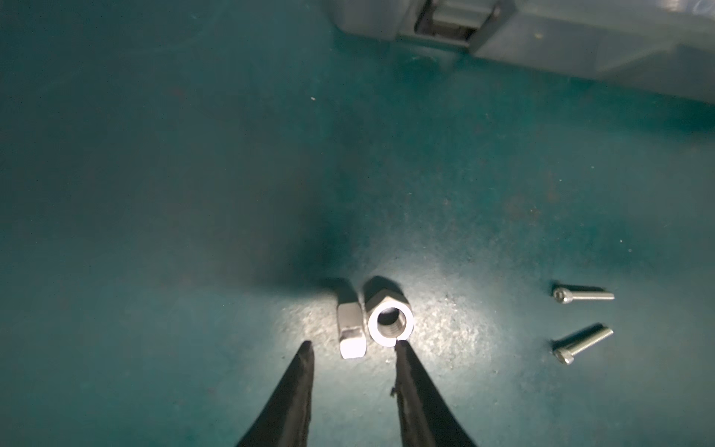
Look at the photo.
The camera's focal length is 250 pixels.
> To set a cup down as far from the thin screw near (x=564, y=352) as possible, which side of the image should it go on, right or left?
left
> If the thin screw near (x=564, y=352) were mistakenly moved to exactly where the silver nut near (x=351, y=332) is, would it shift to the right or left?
left
